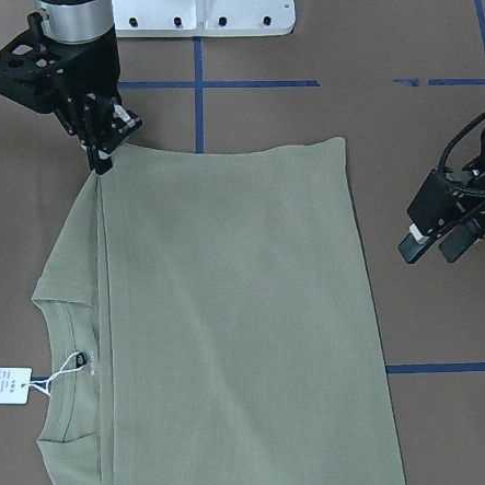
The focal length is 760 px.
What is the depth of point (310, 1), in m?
1.065
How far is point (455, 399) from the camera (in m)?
0.838
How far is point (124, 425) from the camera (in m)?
0.797
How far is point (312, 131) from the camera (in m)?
0.973
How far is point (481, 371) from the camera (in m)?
0.851
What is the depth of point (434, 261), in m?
0.911
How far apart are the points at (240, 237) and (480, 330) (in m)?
0.299
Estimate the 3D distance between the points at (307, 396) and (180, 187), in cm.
29.5
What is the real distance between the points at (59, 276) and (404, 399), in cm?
41.3
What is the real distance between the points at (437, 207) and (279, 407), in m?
0.303
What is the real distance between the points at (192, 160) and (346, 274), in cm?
23.8
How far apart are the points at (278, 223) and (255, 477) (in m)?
0.300
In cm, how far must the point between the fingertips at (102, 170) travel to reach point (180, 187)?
9.4
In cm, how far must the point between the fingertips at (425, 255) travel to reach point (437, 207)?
9.9
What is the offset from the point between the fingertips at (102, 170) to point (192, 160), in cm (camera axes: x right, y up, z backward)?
10.4, 1.7, -3.4
